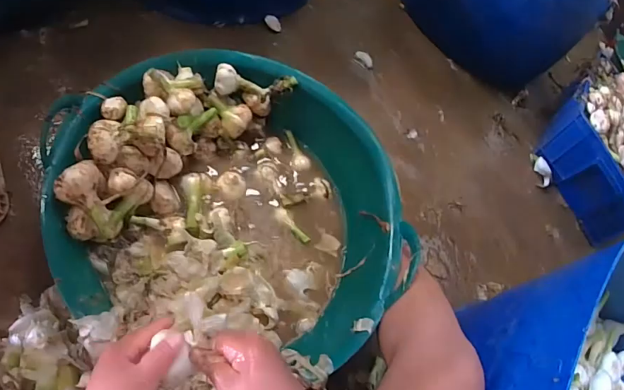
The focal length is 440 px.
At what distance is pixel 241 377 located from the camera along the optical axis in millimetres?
334

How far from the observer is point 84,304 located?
1.620 ft

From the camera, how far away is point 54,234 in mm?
510

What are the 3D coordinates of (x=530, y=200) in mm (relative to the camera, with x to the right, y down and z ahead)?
(669, 0, 1187)

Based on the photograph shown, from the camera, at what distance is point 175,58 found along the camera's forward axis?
2.339 feet

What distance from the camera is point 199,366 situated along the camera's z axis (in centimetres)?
35.2

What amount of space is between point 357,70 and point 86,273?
0.845 meters

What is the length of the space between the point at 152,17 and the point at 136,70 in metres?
0.387

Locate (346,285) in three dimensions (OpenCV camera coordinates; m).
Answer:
(0.061, 0.148, 0.717)

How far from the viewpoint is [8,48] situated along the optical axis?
815 millimetres

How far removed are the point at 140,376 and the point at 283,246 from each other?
0.435m

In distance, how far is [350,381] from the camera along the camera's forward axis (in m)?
0.742

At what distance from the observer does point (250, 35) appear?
3.424ft

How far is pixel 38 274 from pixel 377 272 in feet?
1.898

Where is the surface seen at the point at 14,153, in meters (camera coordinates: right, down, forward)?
(-0.571, -0.095, 0.705)

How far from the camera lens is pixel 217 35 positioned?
1.011 metres

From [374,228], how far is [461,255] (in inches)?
13.84
